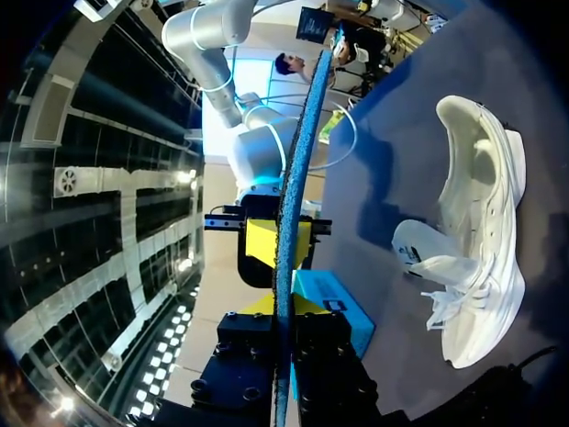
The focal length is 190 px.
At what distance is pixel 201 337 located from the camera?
182.9cm

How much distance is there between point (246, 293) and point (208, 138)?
1.99m

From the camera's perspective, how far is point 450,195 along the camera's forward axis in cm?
13.7

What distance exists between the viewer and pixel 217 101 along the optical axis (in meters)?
0.50

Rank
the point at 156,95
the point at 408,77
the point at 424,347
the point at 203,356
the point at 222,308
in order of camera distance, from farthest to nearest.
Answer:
the point at 156,95
the point at 222,308
the point at 203,356
the point at 408,77
the point at 424,347

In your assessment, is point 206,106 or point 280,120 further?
point 206,106

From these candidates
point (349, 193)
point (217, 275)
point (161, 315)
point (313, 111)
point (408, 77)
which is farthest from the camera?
point (161, 315)

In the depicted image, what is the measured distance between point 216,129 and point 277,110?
687mm

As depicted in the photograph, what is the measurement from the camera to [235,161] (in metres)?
0.35

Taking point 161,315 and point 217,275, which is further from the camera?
point 161,315

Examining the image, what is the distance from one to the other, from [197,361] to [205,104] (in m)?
2.67

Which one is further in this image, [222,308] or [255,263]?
[222,308]

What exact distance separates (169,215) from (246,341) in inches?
234.24

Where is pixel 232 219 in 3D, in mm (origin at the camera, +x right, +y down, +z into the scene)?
(-53, 5, 194)

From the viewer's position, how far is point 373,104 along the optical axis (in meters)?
0.49

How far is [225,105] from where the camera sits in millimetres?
533

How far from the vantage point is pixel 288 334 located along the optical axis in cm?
7.5

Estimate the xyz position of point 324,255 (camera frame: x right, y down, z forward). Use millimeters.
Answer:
(176, 185, 827)

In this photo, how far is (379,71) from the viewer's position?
1.40 metres

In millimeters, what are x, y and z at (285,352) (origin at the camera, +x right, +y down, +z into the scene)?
(1, 64, 73)

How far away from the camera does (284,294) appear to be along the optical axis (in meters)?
0.08

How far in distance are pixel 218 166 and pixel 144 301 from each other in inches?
174.55

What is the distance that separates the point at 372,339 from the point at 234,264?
2.48 meters
